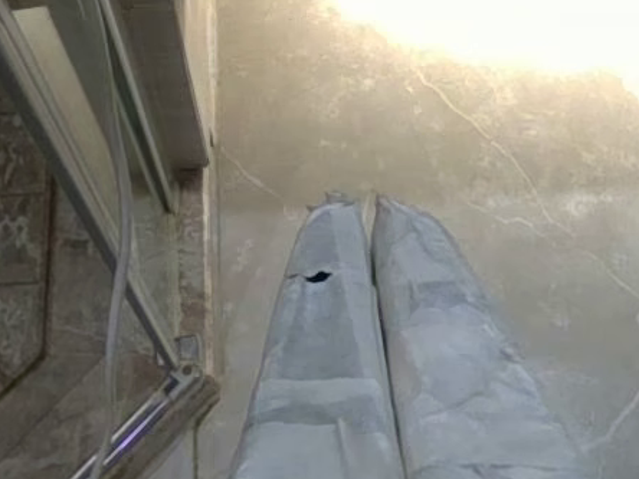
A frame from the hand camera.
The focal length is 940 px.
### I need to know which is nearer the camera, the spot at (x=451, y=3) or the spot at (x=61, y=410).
the spot at (x=61, y=410)

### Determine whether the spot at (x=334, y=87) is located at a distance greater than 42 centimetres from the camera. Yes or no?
yes

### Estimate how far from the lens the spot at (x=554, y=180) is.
approx. 75.6 centimetres

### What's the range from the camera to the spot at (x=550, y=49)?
approx. 80.3 centimetres

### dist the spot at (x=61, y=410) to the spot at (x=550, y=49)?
approx. 49.8 centimetres

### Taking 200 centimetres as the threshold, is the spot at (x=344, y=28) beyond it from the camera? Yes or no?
no

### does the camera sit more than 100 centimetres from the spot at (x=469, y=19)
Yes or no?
no

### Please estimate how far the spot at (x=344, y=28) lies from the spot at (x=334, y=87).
approx. 5.8 centimetres

